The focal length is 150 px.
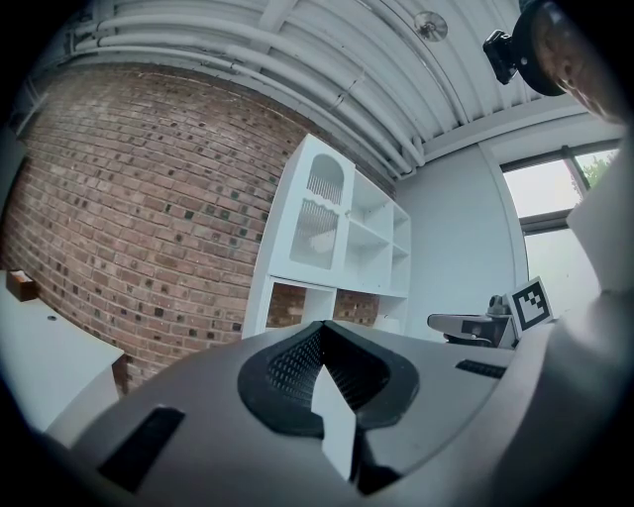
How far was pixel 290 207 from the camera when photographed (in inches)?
19.82

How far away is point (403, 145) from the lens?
1040 mm

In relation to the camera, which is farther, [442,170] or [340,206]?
[442,170]

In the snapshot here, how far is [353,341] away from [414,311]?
1.46 meters

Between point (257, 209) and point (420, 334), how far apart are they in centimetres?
157.3

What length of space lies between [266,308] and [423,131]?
2.11 m

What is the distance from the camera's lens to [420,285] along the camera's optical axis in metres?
1.19

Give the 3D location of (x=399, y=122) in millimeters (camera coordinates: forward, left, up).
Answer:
(1162, -855, 1368)

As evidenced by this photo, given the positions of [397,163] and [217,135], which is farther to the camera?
[397,163]

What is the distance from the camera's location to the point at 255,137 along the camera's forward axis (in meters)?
0.75

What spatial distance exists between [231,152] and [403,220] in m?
1.30

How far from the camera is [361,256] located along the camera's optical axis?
103.9cm

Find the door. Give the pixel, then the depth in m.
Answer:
(319, 212), 0.575 m

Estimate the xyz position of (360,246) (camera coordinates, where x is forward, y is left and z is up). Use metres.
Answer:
(1.025, -0.292, 0.040)

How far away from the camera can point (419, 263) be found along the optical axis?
1.25 m

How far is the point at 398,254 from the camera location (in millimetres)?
1052

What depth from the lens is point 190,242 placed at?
555mm

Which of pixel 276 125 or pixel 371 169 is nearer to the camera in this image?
pixel 276 125
